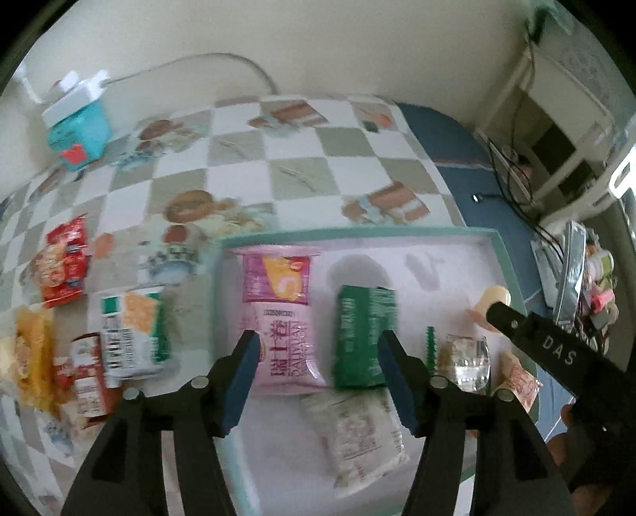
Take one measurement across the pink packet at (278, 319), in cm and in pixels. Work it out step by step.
Actual size ~ 4.4 cm
Edges: (241, 322), (310, 318)
Size in the image = sqrt((310 - 241)**2 + (322 - 318)**2) = 69 px
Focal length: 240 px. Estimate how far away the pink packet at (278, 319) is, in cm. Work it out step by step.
Depth = focal length * actual size / size in the image = 240 * 4.4 / 69 = 15.3 cm
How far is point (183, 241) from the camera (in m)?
0.192
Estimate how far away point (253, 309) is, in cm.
14.3
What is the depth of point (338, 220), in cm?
22.2
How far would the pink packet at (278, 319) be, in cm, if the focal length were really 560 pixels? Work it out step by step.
Depth = focal length * actual size / size in the image = 560 * 4.4 / 69 = 35.7 cm
